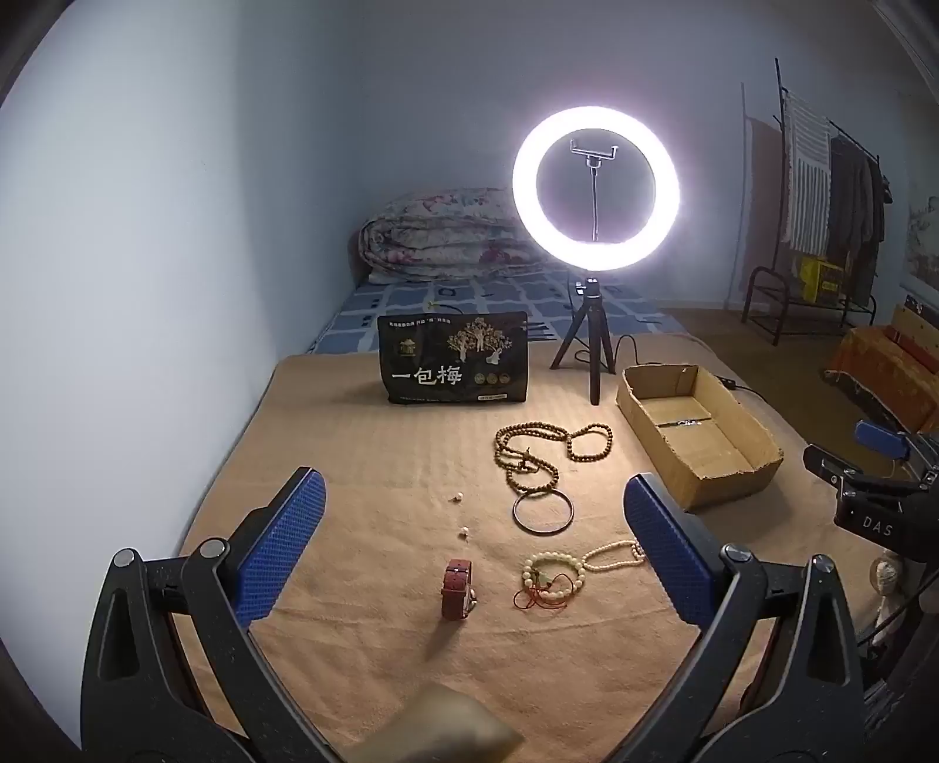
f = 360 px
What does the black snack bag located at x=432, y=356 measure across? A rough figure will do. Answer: 14 cm
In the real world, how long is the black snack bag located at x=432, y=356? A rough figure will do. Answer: 23 cm
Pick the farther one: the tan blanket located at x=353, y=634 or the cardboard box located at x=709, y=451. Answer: The cardboard box
